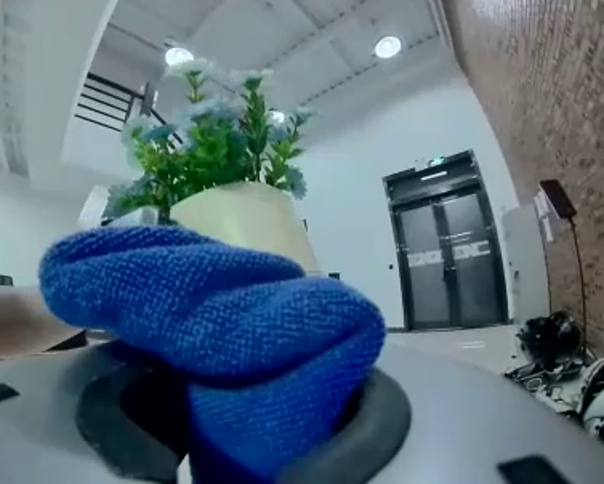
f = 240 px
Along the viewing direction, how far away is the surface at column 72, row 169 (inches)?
Somewhere near 79.0 in.
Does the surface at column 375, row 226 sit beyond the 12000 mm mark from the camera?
No
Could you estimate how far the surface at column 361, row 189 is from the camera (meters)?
Approximately 5.632 m.
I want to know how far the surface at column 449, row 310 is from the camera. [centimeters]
Approximately 459.1 cm.
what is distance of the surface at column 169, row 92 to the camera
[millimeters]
4533 mm, roughly.
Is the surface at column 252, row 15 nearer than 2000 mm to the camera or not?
No
